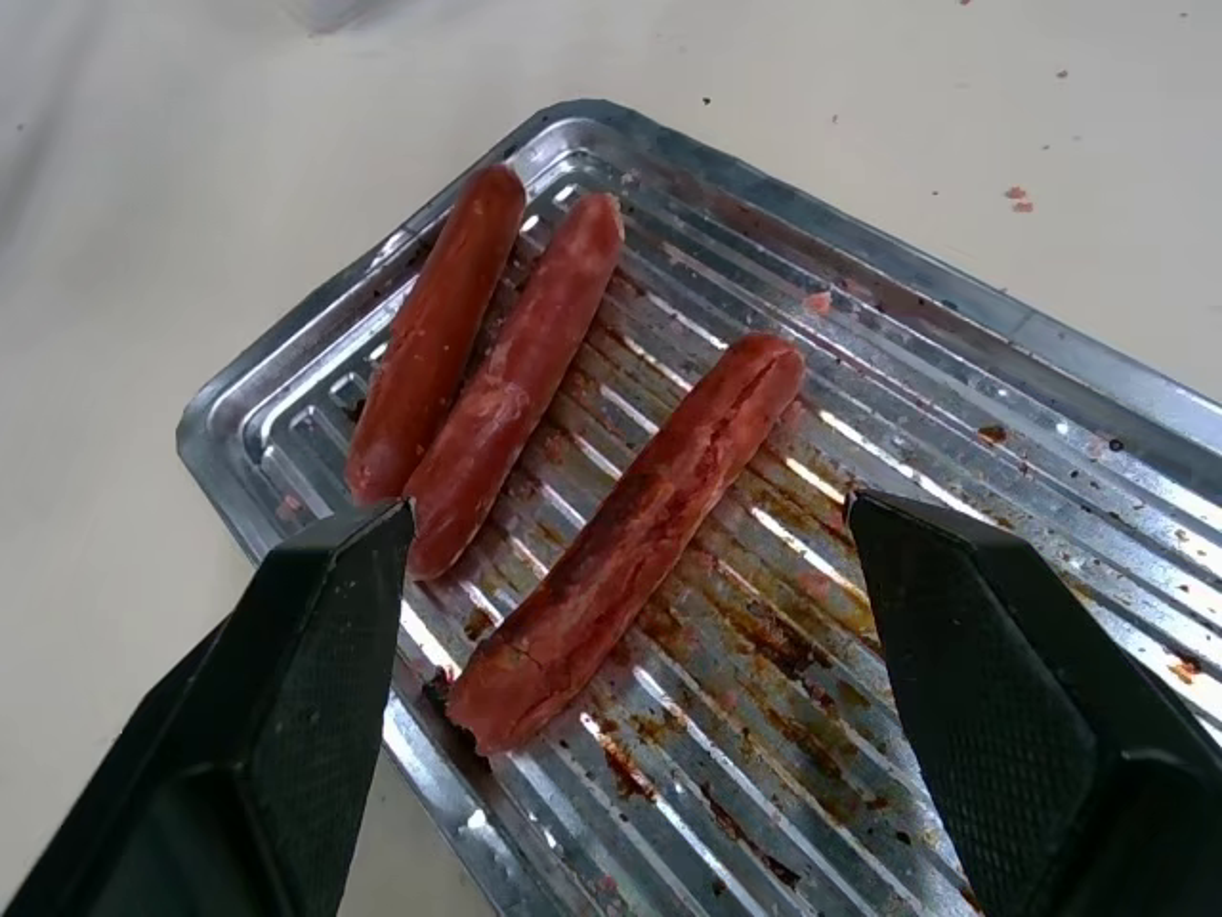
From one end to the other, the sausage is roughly 88 mm.
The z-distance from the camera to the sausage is 127 mm.
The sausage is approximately 15 mm in width.
